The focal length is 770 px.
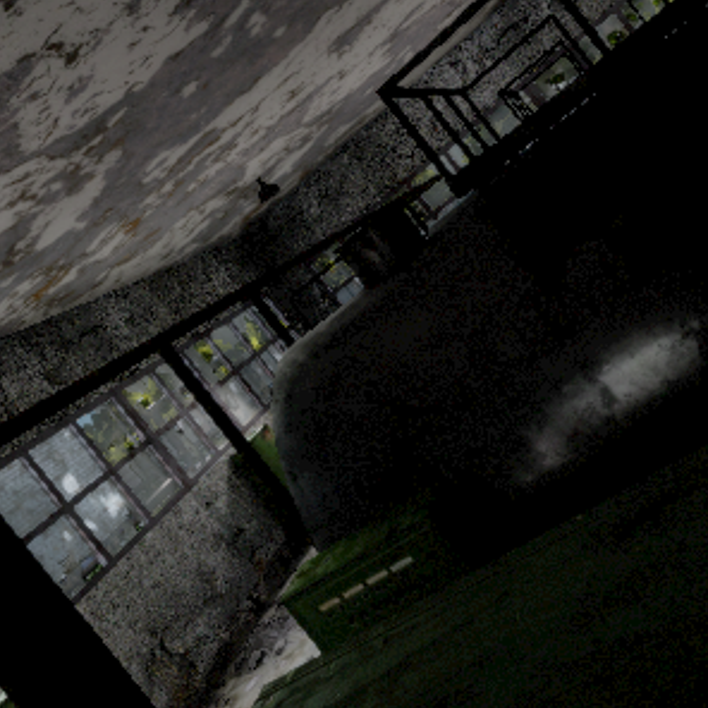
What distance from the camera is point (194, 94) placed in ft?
30.6

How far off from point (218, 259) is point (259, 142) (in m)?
7.52

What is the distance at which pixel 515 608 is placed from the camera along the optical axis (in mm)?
2006

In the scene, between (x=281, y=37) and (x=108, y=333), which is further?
(x=108, y=333)

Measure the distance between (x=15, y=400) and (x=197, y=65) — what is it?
23.4ft

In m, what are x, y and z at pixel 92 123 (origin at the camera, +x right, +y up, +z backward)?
(-2.81, 2.48, -7.92)

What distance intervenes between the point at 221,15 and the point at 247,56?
1.65 metres

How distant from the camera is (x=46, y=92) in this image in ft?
21.8

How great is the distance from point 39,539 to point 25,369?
30122mm

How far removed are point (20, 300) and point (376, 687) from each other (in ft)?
37.6

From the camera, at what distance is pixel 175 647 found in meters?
12.7

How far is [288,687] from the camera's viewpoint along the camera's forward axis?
2560 millimetres

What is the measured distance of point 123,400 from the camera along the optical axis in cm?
1499

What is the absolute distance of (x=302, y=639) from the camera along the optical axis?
12.1 meters

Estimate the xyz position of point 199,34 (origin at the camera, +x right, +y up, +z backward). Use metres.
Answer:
(-1.64, 3.39, -7.82)

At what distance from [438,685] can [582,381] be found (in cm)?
344

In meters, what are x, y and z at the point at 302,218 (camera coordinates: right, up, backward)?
(-1.56, 4.04, -22.27)

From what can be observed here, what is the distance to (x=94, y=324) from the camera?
50.9 ft

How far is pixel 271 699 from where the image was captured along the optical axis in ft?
8.43
